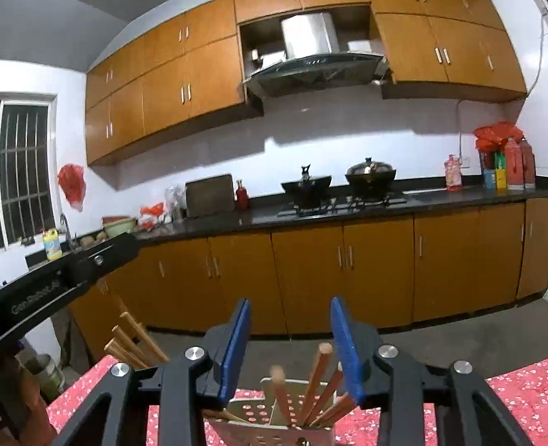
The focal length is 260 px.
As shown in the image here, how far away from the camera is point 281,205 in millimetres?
1769

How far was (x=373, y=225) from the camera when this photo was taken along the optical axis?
121.2cm

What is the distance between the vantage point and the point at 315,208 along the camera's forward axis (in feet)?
4.671

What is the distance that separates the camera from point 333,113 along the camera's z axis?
1.675 metres

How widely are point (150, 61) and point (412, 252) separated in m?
2.230

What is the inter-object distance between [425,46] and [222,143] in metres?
1.613

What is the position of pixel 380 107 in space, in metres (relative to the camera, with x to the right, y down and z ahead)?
(0.738, -0.831, 1.585)

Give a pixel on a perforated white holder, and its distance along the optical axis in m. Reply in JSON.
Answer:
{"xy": [279, 441], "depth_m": 0.187}

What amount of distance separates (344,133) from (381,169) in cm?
48.6

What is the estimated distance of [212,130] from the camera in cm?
190.8

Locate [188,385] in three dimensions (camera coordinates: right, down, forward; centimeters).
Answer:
(-2.7, 4.8, 6.3)

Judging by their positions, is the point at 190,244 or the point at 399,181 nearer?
the point at 190,244

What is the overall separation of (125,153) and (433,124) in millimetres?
2495

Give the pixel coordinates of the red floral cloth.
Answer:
(541,405)

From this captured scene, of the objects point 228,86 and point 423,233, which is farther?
point 228,86

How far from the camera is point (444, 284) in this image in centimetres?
117.3

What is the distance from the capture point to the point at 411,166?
5.252 ft

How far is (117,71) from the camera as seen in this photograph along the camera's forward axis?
161.8cm

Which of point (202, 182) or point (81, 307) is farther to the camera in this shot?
point (202, 182)
